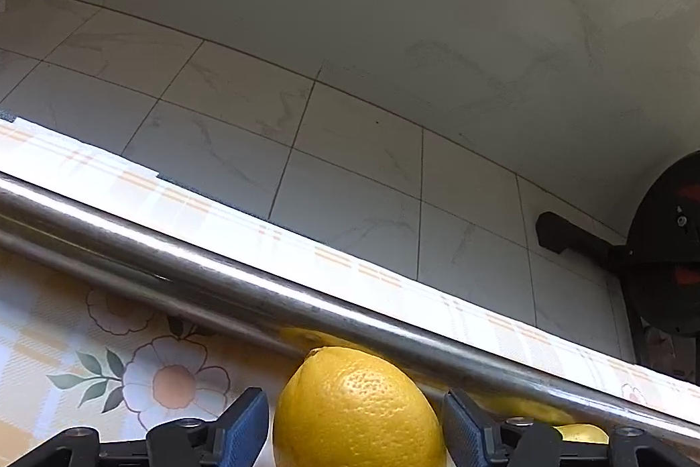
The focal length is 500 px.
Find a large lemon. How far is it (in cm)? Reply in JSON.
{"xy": [356, 435], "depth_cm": 12.1}
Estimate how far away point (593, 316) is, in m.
1.13
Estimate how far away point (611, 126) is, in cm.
112.8
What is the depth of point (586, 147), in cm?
119.5
